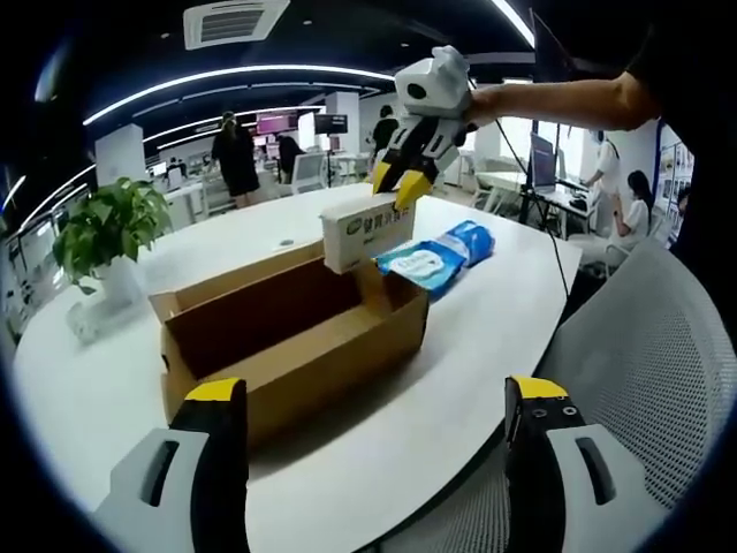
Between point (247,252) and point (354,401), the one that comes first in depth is point (354,401).
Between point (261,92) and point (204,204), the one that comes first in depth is point (204,204).
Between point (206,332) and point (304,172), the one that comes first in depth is point (206,332).
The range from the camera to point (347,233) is twenty-three centimetres.
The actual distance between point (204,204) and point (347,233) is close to three hundred eighteen centimetres.
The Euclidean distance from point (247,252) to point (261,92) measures six hundred twenty-four centimetres.
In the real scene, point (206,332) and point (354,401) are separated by twenty centimetres, point to point.
